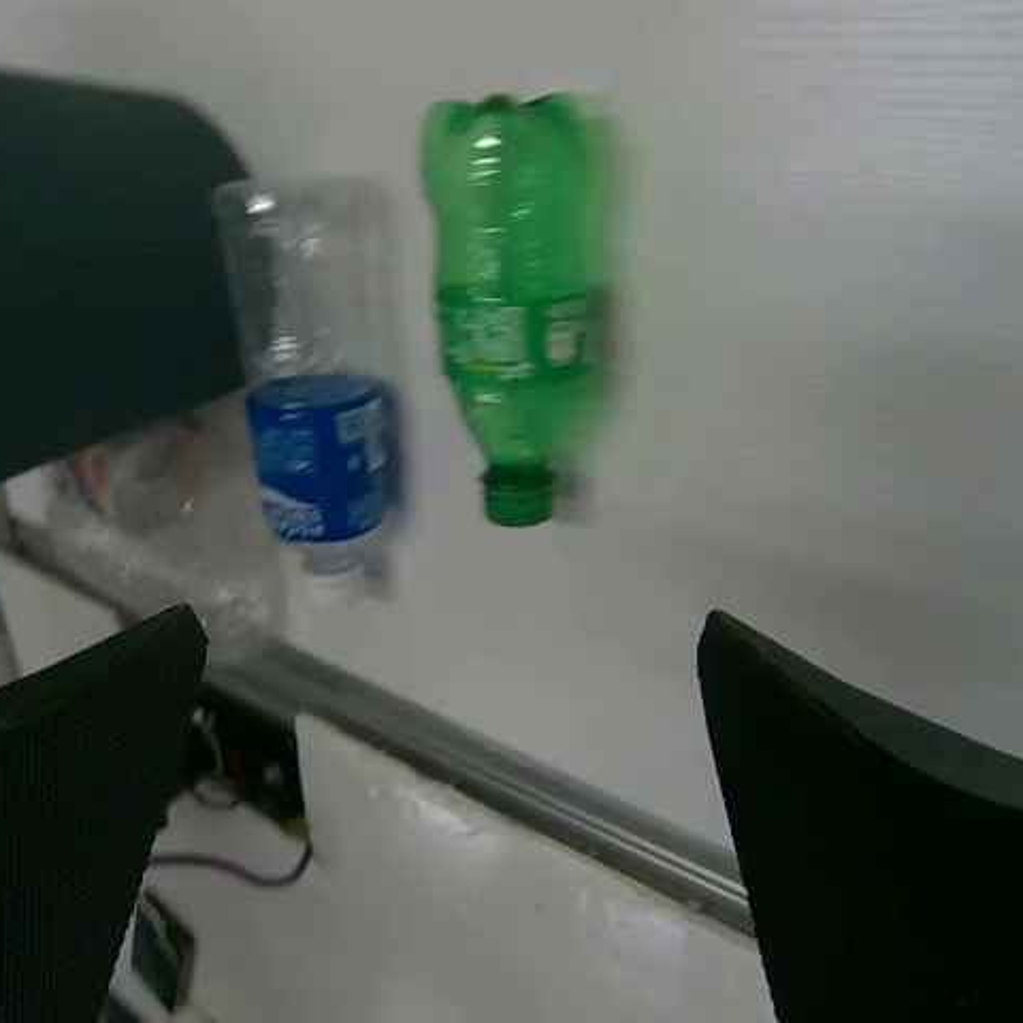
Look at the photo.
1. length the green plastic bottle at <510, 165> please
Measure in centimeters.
Approx. 15.8 cm.
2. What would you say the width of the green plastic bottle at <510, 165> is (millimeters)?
Approx. 59 mm.
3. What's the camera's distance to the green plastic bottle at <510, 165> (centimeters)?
Approx. 28.6 cm.
